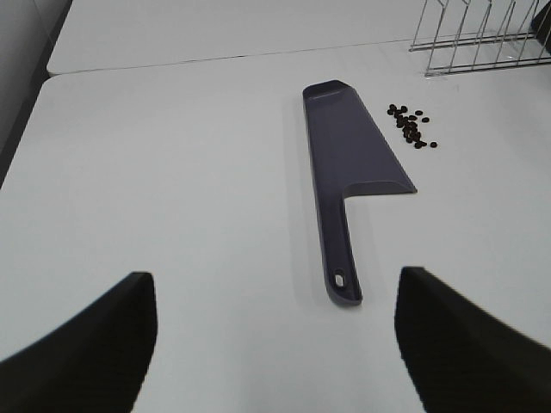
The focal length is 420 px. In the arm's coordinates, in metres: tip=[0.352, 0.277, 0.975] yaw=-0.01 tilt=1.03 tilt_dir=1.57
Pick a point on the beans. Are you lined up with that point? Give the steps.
Beans: at (409, 127)
Going straight down, the gripper lands: below the image
Gap right in the image ≈ 0.161 m
Gap up in the image ≈ 0.317 m
Image right, in the arm's axes = (cos(yaw), sin(yaw)) = (cos(-0.01), sin(-0.01)) = (1.000, -0.010)
Image up, in the arm's axes = (-sin(yaw), cos(yaw)) = (0.010, 1.000)
Move = gap right × image right + gap up × image up = 0.161 × (1.000, -0.010) + 0.317 × (0.010, 1.000) = (0.164, 0.315) m
Goal = tip + move = (0.352, 0.277) + (0.164, 0.315) = (0.516, 0.592) m
Length of the move = √(0.164² + 0.315²) = 0.355 m
Lined up (within 0.02 m)? 0.355 ≥ 0.02, so no
